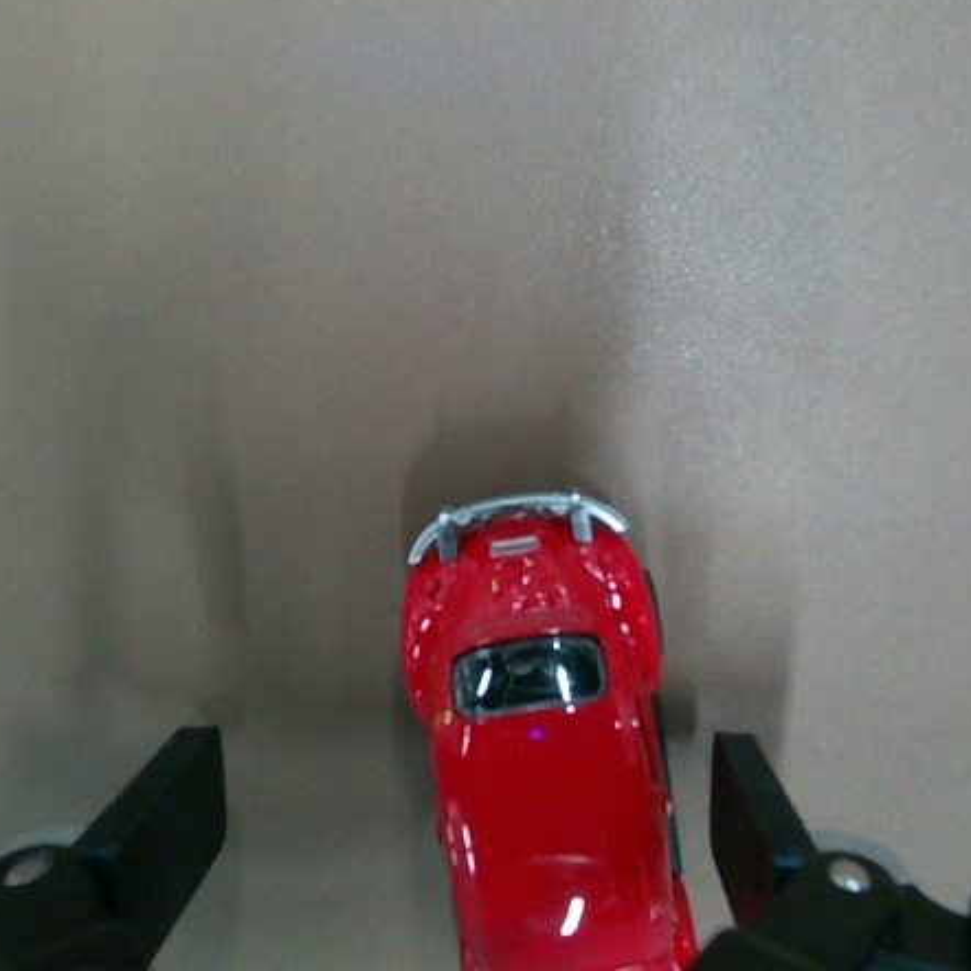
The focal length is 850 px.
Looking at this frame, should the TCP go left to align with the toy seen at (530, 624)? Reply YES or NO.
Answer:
NO
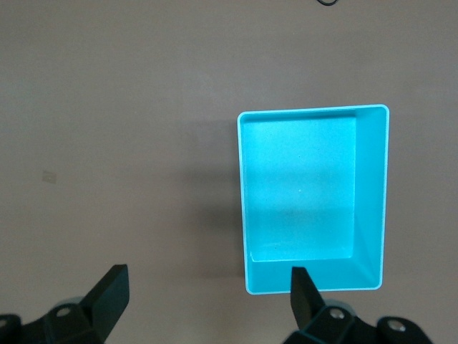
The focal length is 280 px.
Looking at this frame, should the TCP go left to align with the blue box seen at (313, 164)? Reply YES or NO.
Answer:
NO
